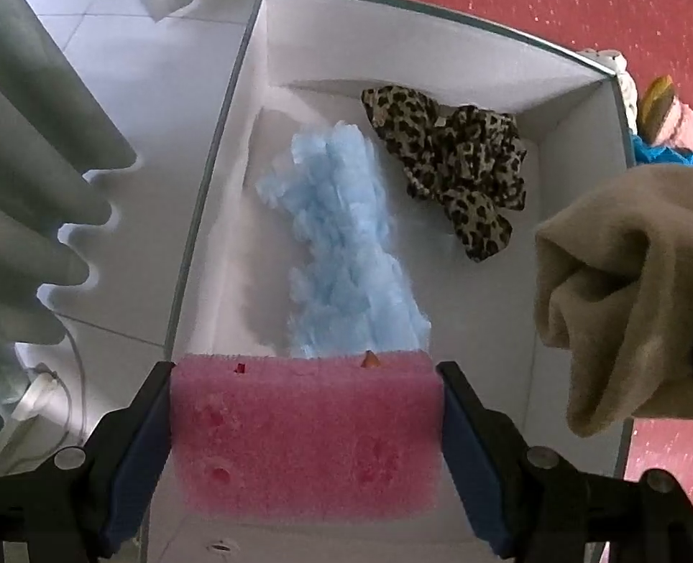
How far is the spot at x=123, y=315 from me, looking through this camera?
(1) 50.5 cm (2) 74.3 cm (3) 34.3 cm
2

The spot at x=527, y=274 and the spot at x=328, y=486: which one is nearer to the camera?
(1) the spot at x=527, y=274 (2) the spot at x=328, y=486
2

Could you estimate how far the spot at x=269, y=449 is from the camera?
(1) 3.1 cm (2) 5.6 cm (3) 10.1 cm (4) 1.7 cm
3

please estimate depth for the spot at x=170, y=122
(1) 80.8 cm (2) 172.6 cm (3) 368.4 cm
1

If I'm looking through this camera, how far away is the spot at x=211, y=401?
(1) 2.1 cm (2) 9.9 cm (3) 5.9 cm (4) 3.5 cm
2

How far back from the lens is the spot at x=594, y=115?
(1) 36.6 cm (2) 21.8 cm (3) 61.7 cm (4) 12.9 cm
2

